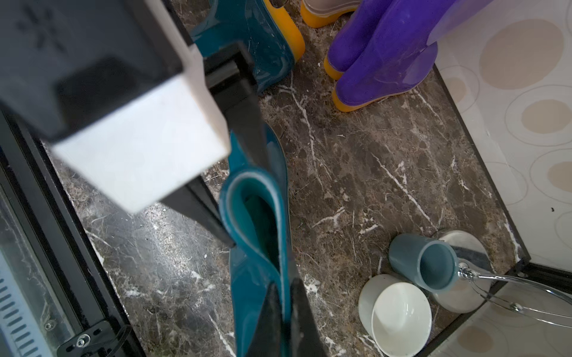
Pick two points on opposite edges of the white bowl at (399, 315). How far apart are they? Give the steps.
Physical span ≈ 11.1 cm
Edge pixels: (368, 333), (424, 294)
Span in pixels = √((424 - 368)² + (333 - 294)²) = 68 px
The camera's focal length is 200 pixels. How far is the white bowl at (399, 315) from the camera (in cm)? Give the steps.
Distance from the camera = focal length × physical span / span in pixels = 200 × 11.1 / 68 = 32.6 cm
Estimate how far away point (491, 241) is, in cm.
42.6
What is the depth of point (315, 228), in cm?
36.1
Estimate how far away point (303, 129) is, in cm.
37.3
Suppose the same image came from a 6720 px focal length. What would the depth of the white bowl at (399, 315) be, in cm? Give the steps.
Distance from the camera = focal length × physical span / span in pixels = 6720 × 11.1 / 68 = 1096.9 cm
